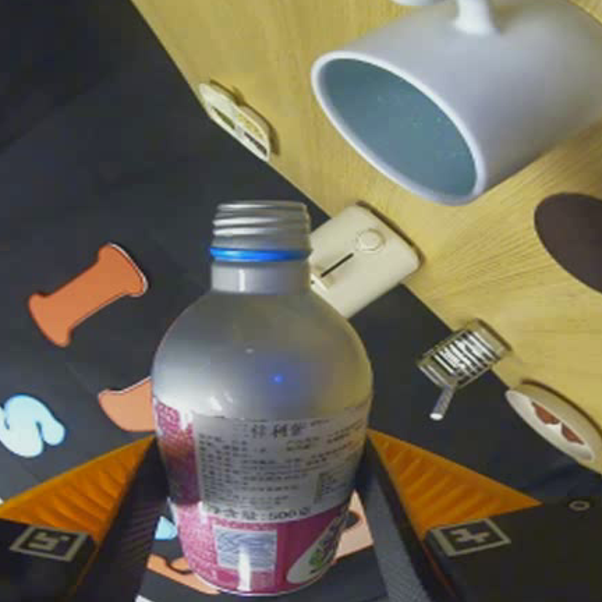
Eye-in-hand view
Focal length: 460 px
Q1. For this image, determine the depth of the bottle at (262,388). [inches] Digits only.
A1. 4.1

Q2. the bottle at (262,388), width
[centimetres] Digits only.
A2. 5.7

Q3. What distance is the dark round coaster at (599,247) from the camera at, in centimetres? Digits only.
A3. 19.1

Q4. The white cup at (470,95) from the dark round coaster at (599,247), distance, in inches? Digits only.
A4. 7.2

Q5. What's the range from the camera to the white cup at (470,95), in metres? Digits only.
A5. 0.083

